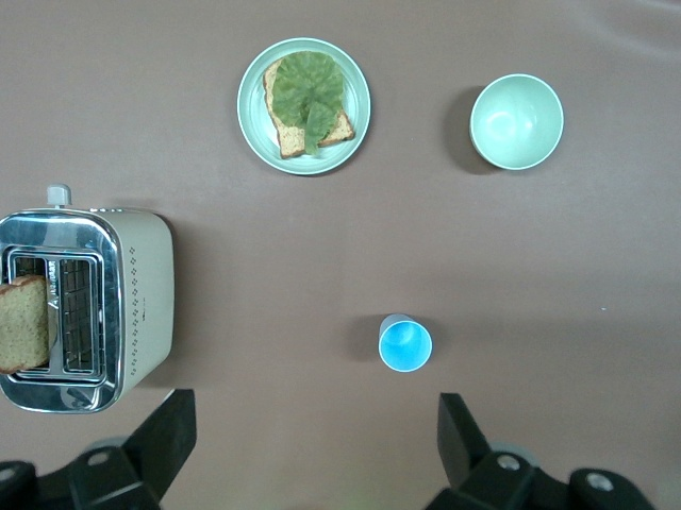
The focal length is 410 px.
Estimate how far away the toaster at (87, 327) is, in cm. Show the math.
Physical span ≈ 25.5 cm
Edge pixels: (87, 209), (87, 412)
Span in pixels = 412 − 209 = 203 px
Depth = focal length × physical span / span in pixels = 410 × 25.5 / 203 = 51.5 cm
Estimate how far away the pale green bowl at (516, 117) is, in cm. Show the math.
Physical span ≈ 13.5 cm
Edge pixels: (517, 74), (517, 169)
Span in pixels = 169 − 74 = 95 px
Depth = focal length × physical span / span in pixels = 410 × 13.5 / 95 = 58.3 cm
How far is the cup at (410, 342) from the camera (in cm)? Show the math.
Physical span ≈ 8.3 cm
Edge pixels: (379, 342), (431, 342)
Span in pixels = 431 − 379 = 52 px
Depth = focal length × physical span / span in pixels = 410 × 8.3 / 52 = 65.4 cm
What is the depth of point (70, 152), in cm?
64.2
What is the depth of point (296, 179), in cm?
65.2
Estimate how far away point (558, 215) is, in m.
0.66
